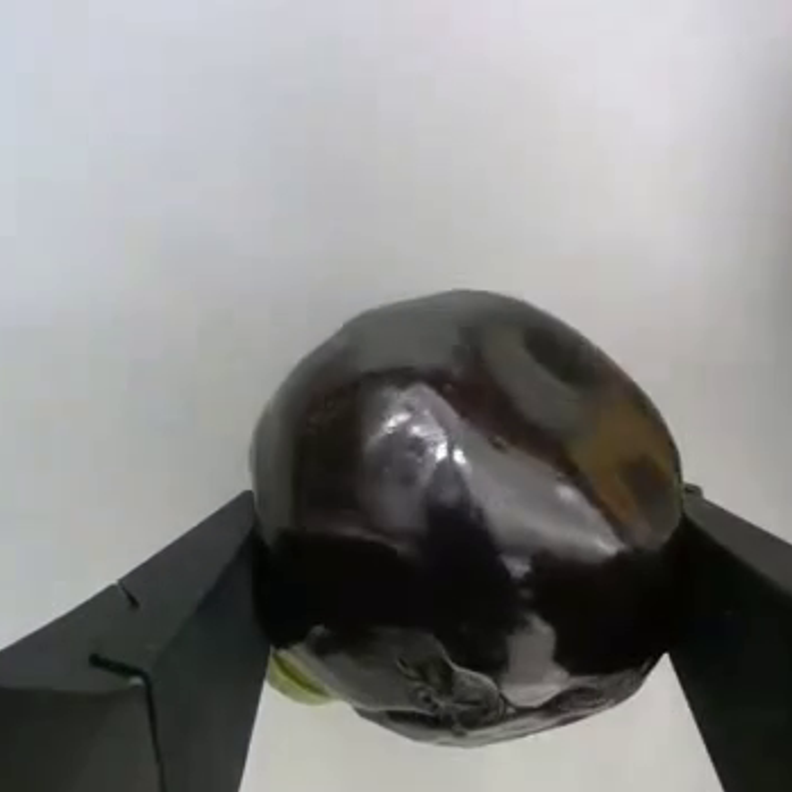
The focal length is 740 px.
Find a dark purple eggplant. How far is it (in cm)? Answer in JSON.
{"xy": [473, 511], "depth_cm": 8.3}
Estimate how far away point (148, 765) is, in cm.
6.2
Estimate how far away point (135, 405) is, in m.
0.15
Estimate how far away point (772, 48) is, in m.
0.15
